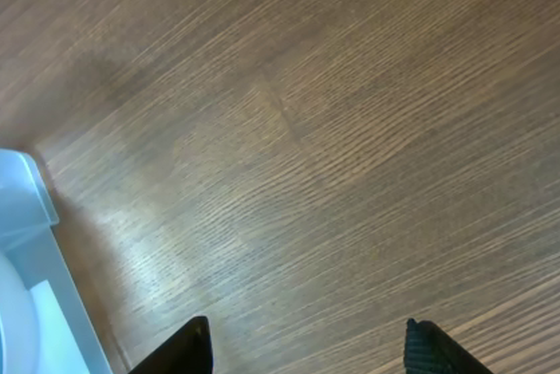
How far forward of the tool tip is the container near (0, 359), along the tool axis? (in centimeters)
14.7 cm
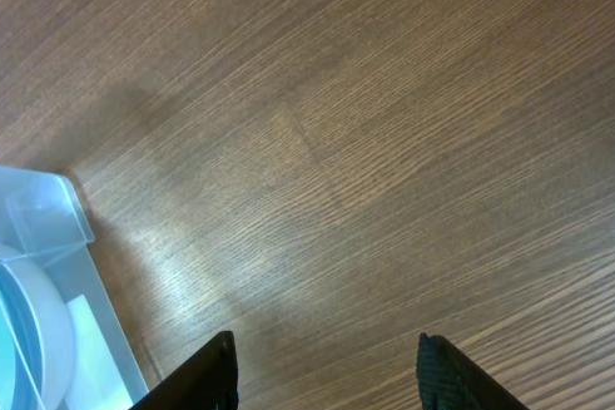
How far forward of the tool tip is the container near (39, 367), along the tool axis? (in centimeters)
14.8 cm
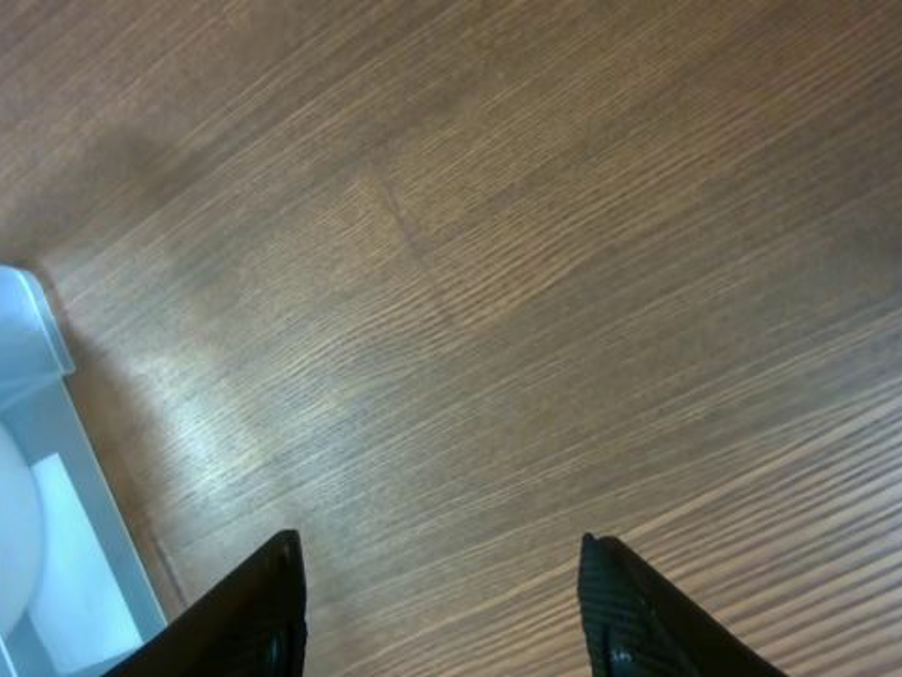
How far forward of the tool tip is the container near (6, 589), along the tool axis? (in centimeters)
15.1 cm
